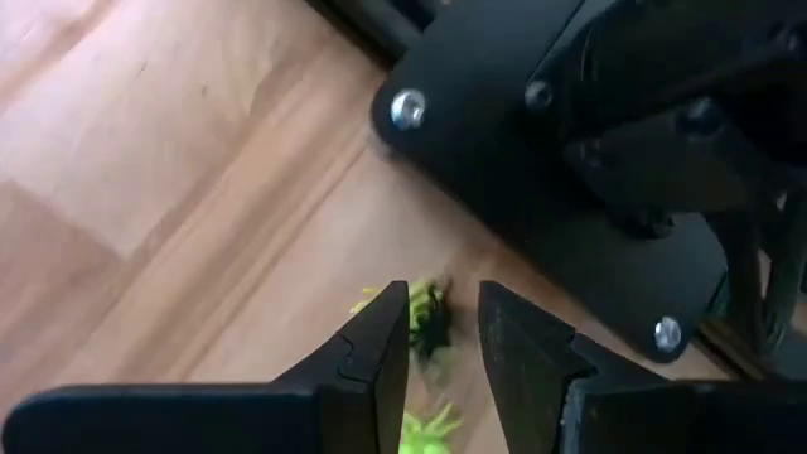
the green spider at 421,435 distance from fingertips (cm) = 5.1
